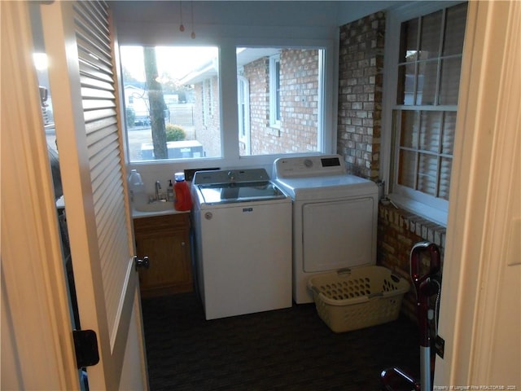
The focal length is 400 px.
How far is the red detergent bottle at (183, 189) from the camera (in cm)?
324.4
